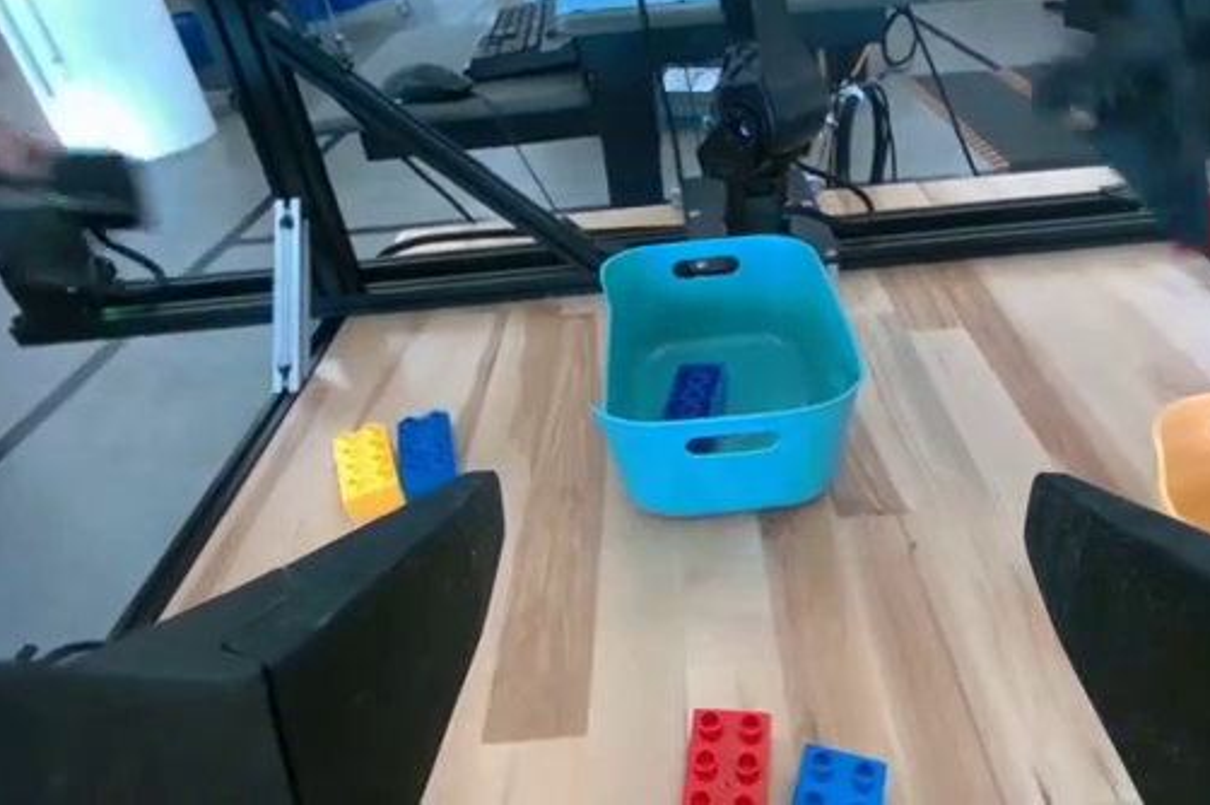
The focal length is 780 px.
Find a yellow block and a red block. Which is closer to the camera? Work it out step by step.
Yellow block: pixel (365, 459), depth ≈ 46.8 cm
Red block: pixel (729, 733), depth ≈ 32.0 cm
Compare the depths: 32.0 < 46.8
Closer to the camera: red block
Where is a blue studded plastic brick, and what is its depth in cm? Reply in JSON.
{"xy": [425, 432], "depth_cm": 48.6}
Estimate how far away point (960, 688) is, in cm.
34.3
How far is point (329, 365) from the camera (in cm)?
61.5
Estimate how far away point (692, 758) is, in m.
0.312
